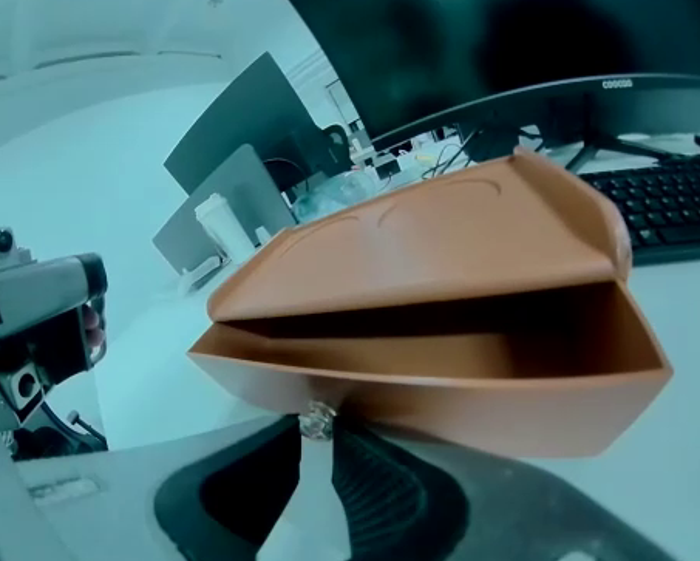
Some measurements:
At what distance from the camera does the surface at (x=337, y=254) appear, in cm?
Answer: 15.6 centimetres
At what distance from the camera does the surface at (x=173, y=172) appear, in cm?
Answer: 74.6 centimetres
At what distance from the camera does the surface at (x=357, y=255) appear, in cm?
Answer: 13.9 centimetres
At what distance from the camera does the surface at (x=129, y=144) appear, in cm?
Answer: 123.3 centimetres
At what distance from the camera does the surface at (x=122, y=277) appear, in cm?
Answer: 120.9 centimetres
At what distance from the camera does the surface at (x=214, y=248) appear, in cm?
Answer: 74.7 centimetres
